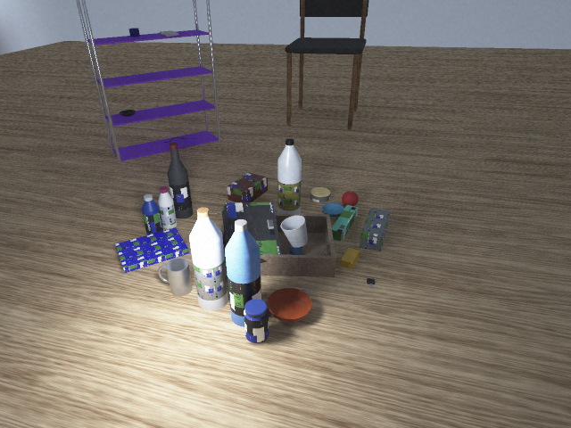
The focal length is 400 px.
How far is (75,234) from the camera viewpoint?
1457mm

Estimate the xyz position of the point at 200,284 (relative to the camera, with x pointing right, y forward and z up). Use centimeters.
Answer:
(-23.7, 109.1, -19.7)

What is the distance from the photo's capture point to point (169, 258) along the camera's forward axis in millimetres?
1333

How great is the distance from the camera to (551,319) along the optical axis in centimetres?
112.9

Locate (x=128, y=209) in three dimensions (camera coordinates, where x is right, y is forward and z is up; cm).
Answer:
(-65.1, 161.7, 1.6)

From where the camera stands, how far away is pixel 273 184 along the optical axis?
5.978 feet

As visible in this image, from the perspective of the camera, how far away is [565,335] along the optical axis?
3.547 feet

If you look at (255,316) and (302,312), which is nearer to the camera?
(255,316)

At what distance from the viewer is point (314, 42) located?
7.990 feet

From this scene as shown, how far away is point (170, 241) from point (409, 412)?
90.9 centimetres

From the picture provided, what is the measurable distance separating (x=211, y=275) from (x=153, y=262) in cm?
34.1

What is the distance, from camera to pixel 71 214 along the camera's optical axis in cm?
158.4

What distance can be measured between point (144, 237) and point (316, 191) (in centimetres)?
71.8

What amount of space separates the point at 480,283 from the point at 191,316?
0.87 metres

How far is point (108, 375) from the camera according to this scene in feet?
3.09

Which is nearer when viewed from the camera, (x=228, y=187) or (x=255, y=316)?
(x=255, y=316)

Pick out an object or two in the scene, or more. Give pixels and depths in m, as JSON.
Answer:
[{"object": "bottle", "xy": [242, 270], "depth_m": 0.982}, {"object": "box", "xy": [344, 222], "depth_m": 1.471}, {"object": "mug", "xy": [177, 278], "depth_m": 1.147}]

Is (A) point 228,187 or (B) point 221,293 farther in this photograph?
(A) point 228,187
